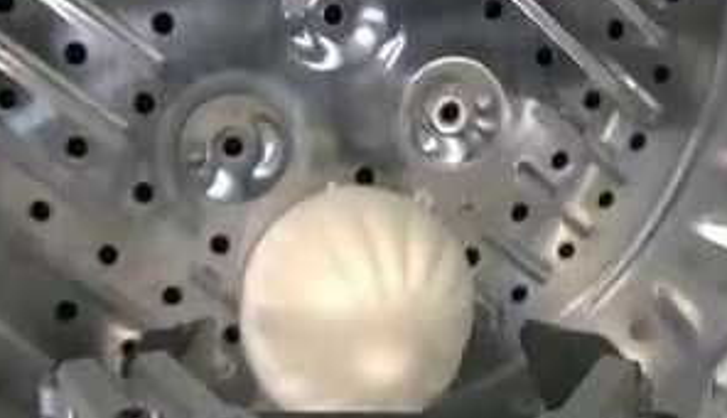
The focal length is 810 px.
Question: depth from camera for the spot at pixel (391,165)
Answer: About 271mm

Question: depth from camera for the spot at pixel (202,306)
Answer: About 274mm

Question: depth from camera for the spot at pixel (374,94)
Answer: About 262mm

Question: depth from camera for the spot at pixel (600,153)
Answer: About 286mm

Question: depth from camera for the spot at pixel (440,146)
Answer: About 273mm

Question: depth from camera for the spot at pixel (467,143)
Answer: About 275mm

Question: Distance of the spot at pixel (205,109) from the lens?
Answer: About 250mm

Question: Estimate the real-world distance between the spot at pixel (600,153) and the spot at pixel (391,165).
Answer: About 76mm

